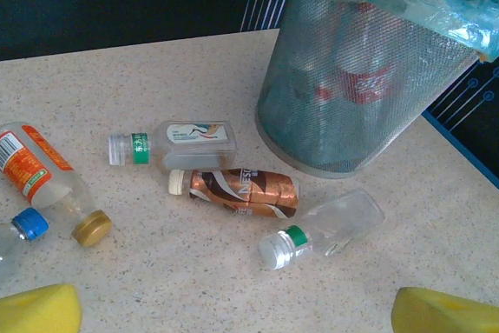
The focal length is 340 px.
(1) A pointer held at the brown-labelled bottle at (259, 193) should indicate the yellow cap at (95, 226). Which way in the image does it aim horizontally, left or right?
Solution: Left
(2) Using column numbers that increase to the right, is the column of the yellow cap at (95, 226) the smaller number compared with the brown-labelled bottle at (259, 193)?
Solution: Yes
